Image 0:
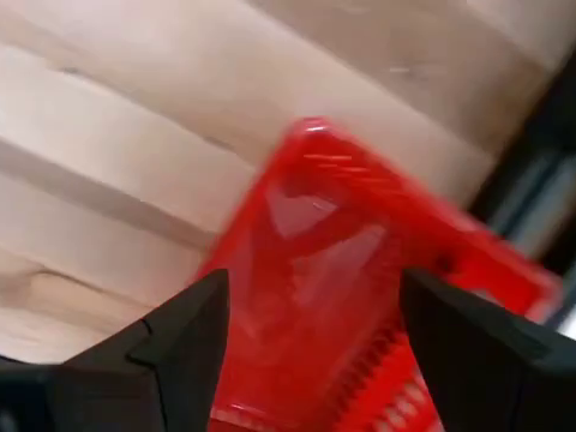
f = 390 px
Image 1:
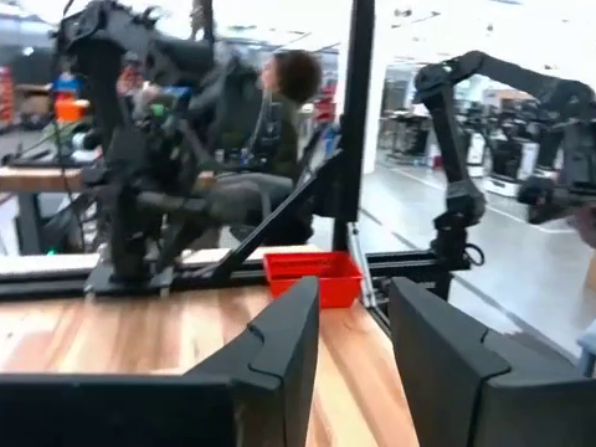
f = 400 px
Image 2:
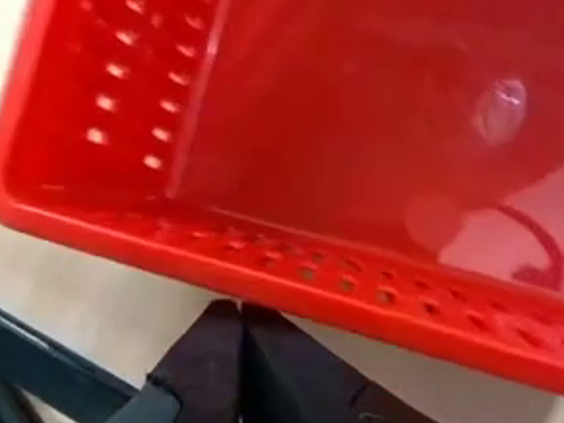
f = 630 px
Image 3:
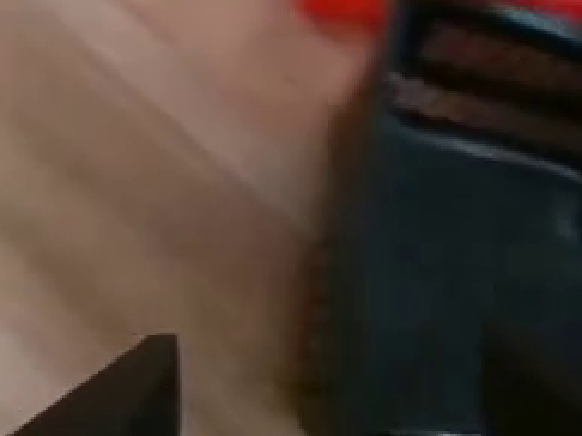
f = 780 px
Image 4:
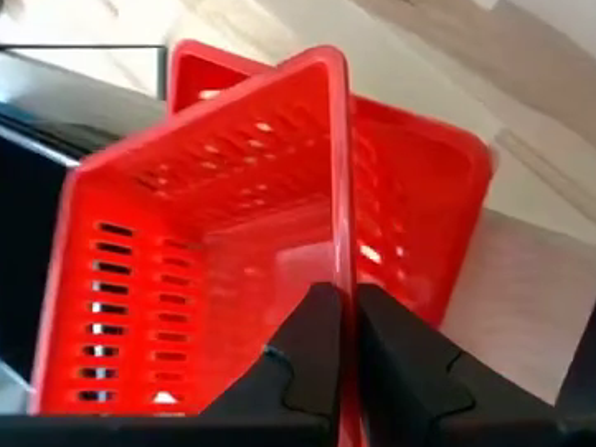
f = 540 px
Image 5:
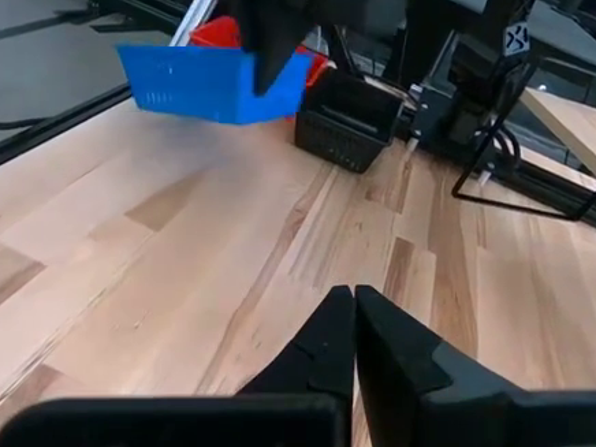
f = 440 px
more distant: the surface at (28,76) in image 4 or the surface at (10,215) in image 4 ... the surface at (28,76) in image 4
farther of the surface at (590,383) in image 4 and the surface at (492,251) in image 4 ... the surface at (492,251) in image 4
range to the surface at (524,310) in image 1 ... 2580 mm
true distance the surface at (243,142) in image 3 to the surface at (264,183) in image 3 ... 12 mm
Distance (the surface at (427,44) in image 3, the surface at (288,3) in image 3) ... 40 mm
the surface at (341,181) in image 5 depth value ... 487 mm
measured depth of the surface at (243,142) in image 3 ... 203 mm
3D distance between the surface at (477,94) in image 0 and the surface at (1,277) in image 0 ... 220 mm
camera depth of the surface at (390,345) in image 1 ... 559 mm
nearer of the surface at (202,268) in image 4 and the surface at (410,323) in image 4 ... the surface at (410,323) in image 4
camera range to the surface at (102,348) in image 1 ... 537 mm
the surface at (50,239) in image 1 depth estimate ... 1838 mm
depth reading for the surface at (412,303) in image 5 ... 374 mm
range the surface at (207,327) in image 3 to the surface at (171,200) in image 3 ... 33 mm
